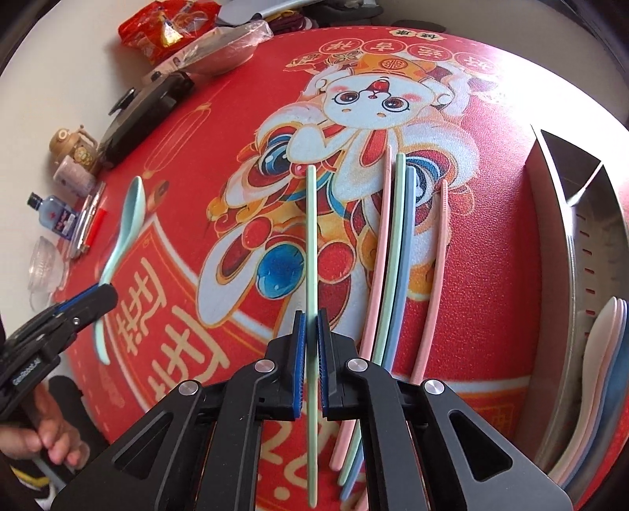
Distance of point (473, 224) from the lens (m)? 0.132 m
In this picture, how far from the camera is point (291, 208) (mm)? 176 mm
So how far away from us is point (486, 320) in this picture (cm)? 11.1 cm
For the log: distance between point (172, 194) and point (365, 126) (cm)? 21.2 cm
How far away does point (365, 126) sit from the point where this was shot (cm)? 18.8 cm
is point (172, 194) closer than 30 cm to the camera yes
